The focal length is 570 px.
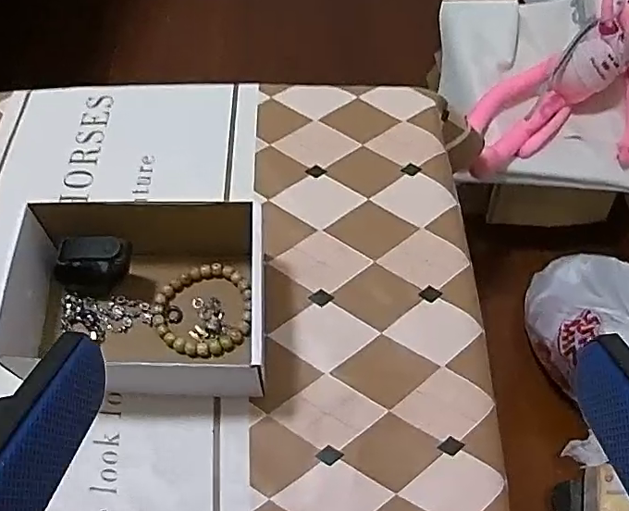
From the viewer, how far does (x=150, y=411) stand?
15.00 inches

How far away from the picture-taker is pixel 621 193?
0.946m

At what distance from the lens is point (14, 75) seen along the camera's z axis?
1.162 m

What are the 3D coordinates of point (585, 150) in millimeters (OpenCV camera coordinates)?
(437, -160, 835)

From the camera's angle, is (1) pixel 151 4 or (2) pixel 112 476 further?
(1) pixel 151 4

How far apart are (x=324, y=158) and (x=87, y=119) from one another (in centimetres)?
23.4

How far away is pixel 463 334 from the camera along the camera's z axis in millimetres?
416

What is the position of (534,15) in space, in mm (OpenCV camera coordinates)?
(417, -445, 953)

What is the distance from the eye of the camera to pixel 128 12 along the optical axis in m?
1.280

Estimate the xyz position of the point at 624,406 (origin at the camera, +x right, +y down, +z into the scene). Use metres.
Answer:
(0.054, 0.029, 0.089)

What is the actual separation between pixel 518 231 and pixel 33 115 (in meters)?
0.796

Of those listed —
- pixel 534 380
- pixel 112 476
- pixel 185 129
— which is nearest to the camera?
pixel 112 476

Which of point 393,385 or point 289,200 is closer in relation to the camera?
point 393,385

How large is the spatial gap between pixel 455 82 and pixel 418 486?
749 millimetres

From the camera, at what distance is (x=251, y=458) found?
368mm

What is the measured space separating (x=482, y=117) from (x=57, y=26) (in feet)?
3.492

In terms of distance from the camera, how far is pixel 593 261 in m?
0.824

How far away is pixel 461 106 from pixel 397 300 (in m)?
0.576

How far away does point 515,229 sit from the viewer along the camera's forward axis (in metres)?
0.972

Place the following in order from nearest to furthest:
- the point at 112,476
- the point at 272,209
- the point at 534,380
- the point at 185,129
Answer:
the point at 112,476 < the point at 272,209 < the point at 185,129 < the point at 534,380

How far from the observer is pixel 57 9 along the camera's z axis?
1.289 metres

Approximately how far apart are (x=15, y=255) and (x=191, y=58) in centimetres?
94.8

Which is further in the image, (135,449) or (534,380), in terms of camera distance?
(534,380)
